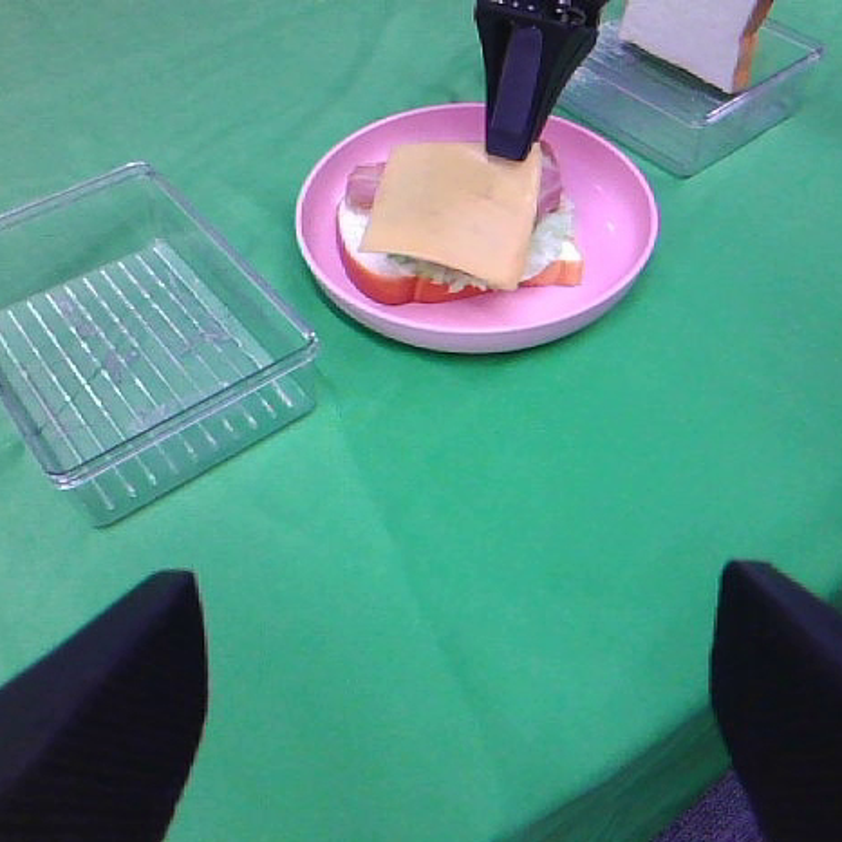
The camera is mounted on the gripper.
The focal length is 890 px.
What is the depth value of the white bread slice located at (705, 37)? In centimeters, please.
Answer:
Somewhere near 63.7 centimeters.
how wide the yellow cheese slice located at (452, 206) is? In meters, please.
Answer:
Probably around 0.093 meters.
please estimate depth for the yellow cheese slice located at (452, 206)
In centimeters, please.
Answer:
It's 49.2 centimeters away.
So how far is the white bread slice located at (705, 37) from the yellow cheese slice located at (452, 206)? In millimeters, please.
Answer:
Straight line: 275 millimeters.
